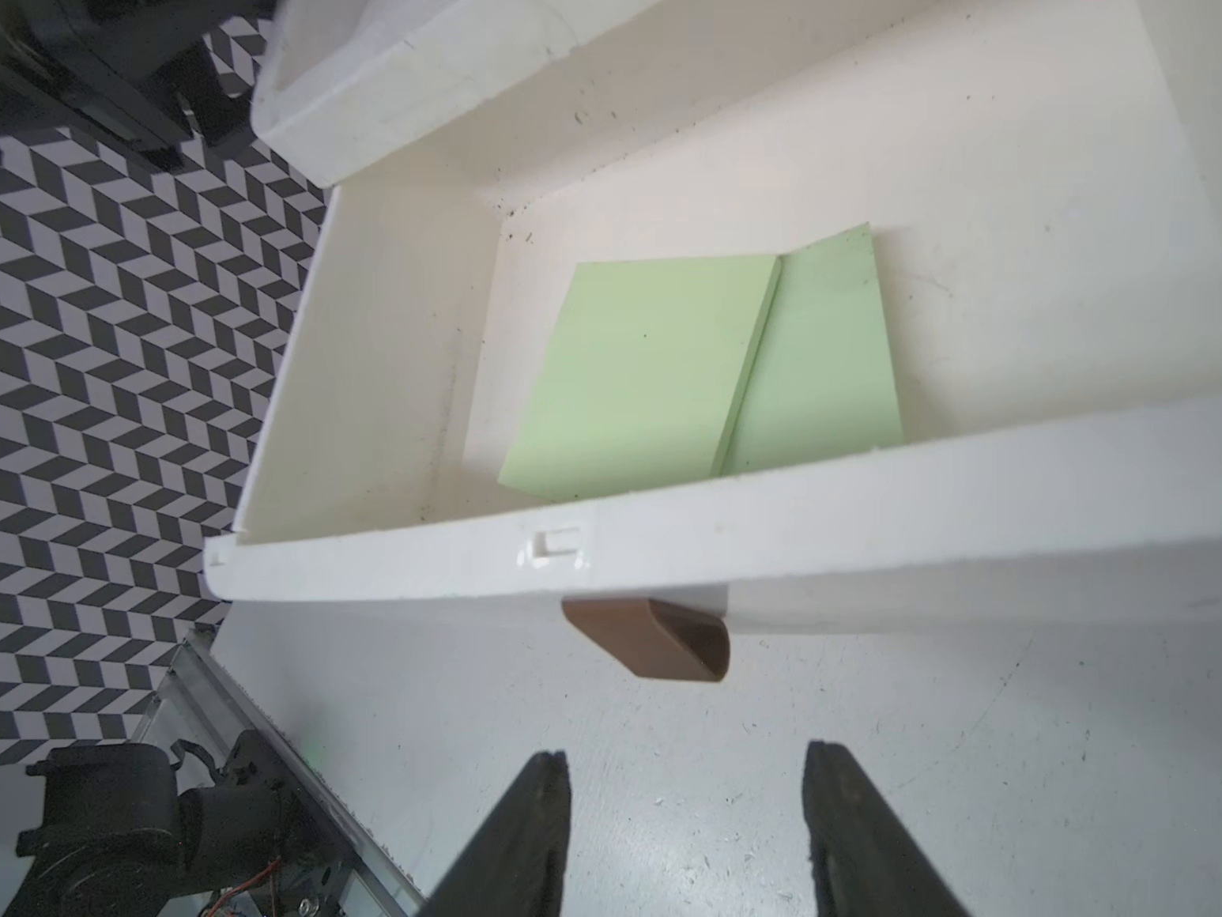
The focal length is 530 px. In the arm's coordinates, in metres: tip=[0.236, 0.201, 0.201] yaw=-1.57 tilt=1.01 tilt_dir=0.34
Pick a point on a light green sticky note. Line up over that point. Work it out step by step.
Light green sticky note: at (631, 411)
Where the gripper would land: (838, 753)
Error right in the image ≈ -0.014 m
Error up in the image ≈ 0.079 m
Image right, in the arm's axes = (cos(yaw), sin(yaw)) = (cos(-1.57), sin(-1.57)) = (0.001, -1.000)
Image up, in the arm's axes = (-sin(yaw), cos(yaw)) = (1.000, 0.001)
Move = error right × image right + error up × image up = -0.014 × (0.001, -1.000) + 0.079 × (1.000, 0.001) = (0.079, 0.014) m
Target = tip + move = (0.236, 0.201) + (0.079, 0.014) = (0.315, 0.215) m
Distance to move = √(0.079² + 0.014²) = 0.080 m
Lined up to begin with (within 0.02 m)? 0.080 ≥ 0.02, so no
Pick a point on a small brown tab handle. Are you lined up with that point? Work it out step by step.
Small brown tab handle: at (668, 635)
Where the gripper would land: (838, 753)
Error right in the image ≈ 0.003 m
Error up in the image ≈ 0.020 m
Image right, in the arm's axes = (cos(yaw), sin(yaw)) = (cos(-1.57), sin(-1.57)) = (0.001, -1.000)
Image up, in the arm's axes = (-sin(yaw), cos(yaw)) = (1.000, 0.001)
Move = error right × image right + error up × image up = 0.003 × (0.001, -1.000) + 0.020 × (1.000, 0.001) = (0.020, -0.003) m
Target = tip + move = (0.236, 0.201) + (0.020, -0.003) = (0.256, 0.198) m
Distance to move = √(0.020² + (-0.003)²) = 0.02022 m
Lined up (within 0.02 m)? 0.02022 ≥ 0.02, so no
